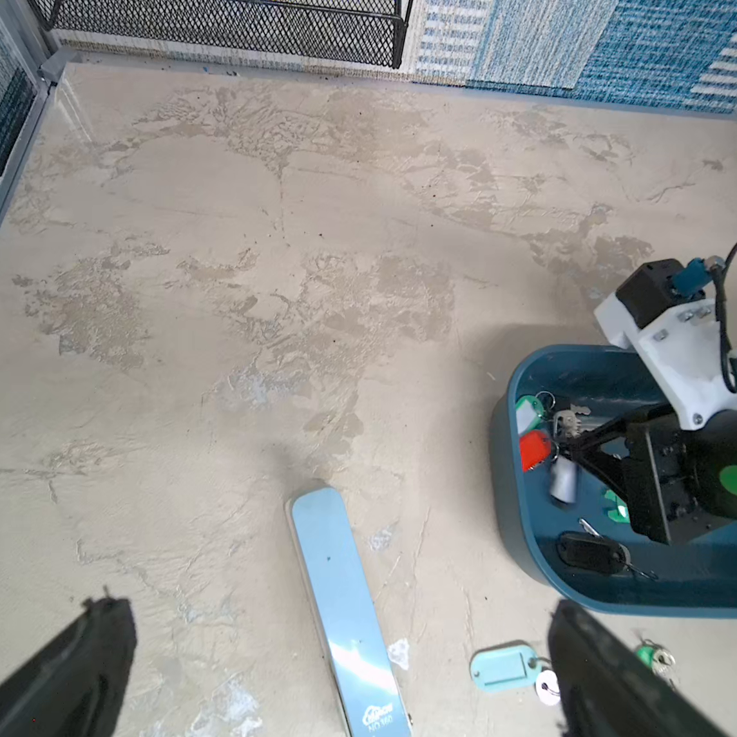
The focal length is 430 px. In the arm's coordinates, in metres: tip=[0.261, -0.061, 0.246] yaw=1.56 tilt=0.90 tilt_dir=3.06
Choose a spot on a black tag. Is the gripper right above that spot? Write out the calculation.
Black tag: pixel (591, 551)
Going straight down, the gripper lands at: (318, 598)
Offset right in the image ≈ 0.205 m
Offset up in the image ≈ 0.025 m
Image right, in the arm's axes = (cos(yaw), sin(yaw)) = (cos(1.56), sin(1.56)) = (0.011, 1.000)
Image up, in the arm's axes = (-sin(yaw), cos(yaw)) = (-1.000, 0.011)
Move = offset right * image right + offset up * image up = 0.205 * (0.011, 1.000) + 0.025 * (-1.000, 0.011) = (-0.023, 0.205) m
Target = tip + move = (0.261, -0.061) + (-0.023, 0.205) = (0.238, 0.144) m
Length of the move = sqrt((-0.023)^2 + 0.205^2) = 0.206 m
Lined up (within 0.02 m)? 0.206 >= 0.02, so no
